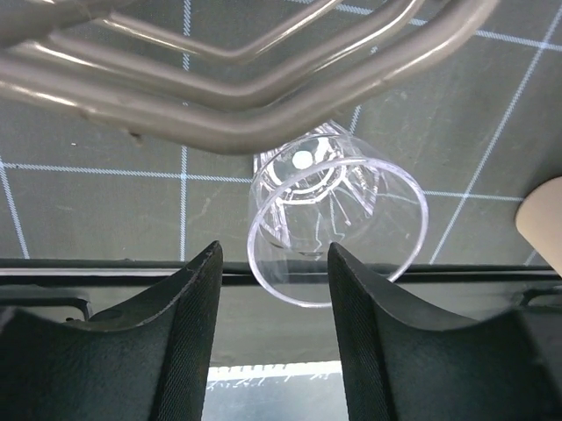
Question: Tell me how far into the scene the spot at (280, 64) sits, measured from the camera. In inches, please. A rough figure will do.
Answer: 8

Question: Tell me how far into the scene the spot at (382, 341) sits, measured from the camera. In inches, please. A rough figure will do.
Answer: 3

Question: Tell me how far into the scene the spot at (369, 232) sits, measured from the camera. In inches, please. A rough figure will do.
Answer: 11

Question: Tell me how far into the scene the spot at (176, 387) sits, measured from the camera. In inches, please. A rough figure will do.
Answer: 3

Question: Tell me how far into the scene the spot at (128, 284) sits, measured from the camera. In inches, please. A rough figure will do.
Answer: 10

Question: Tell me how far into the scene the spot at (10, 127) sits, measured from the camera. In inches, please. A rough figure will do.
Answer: 7

